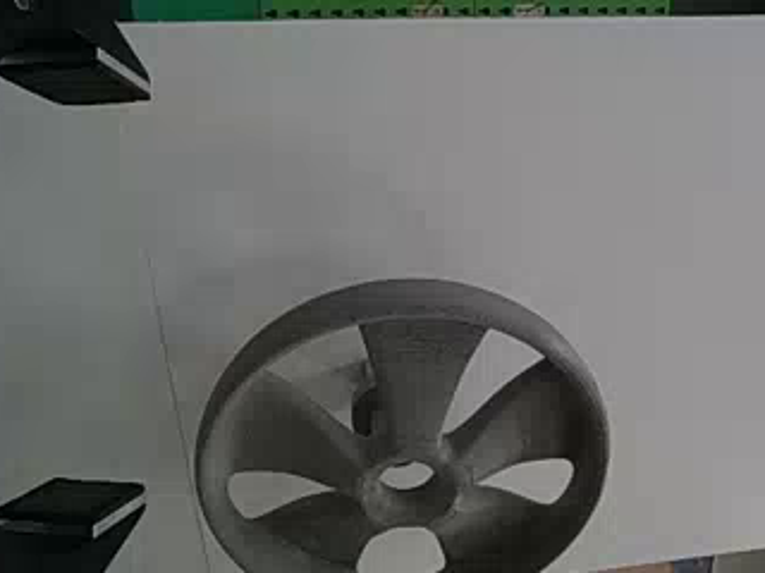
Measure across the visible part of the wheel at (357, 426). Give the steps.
Real span ~ 26.7 cm
Edges: (202, 426), (606, 426)
Span in the image = 606 - 202 = 404 px
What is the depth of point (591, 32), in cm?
42.2
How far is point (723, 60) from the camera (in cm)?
44.1
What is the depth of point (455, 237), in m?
0.461
